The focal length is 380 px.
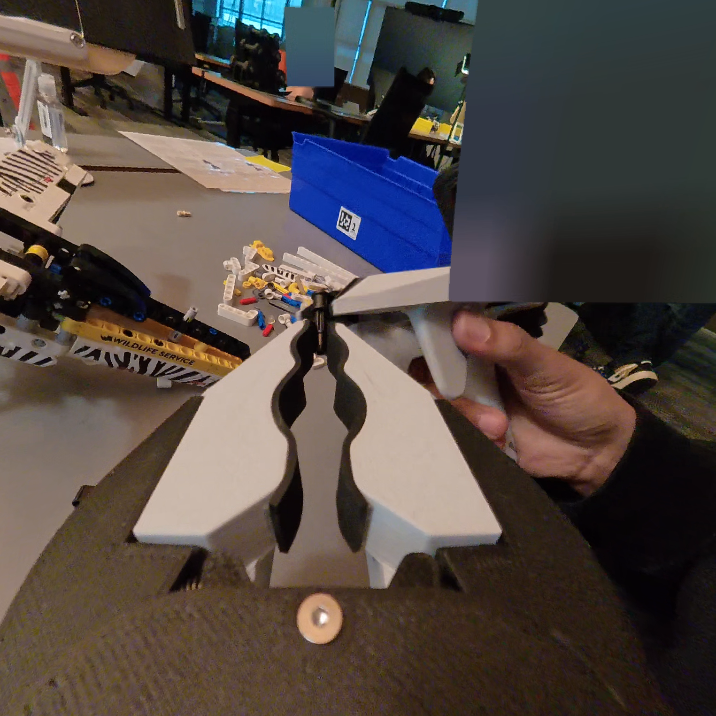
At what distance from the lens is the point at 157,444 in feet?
0.25

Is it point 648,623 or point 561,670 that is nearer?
point 561,670

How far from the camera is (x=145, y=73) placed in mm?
4066

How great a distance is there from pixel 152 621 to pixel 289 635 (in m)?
0.02

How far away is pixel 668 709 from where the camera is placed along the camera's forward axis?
0.539 ft

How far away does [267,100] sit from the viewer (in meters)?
2.02

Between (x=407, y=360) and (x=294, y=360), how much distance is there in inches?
4.42

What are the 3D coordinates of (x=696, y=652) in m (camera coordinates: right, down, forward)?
(0.148, 0.131, 0.181)

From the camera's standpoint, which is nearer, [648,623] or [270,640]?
[270,640]

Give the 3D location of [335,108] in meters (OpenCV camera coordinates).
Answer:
(-0.177, -1.716, 2.618)

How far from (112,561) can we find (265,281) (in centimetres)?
33.2

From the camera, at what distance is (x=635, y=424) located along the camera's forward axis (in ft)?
0.73

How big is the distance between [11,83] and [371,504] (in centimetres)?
292.8

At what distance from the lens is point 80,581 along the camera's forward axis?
5.4 centimetres

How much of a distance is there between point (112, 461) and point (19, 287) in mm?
90

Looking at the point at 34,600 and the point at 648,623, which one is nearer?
the point at 34,600

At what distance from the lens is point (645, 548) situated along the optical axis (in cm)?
22.3

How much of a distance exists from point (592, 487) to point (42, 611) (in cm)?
25.5

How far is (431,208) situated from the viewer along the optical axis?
1.352ft

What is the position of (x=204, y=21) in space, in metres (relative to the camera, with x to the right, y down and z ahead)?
(-1.883, -4.053, 4.442)

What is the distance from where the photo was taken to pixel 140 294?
19.2 cm
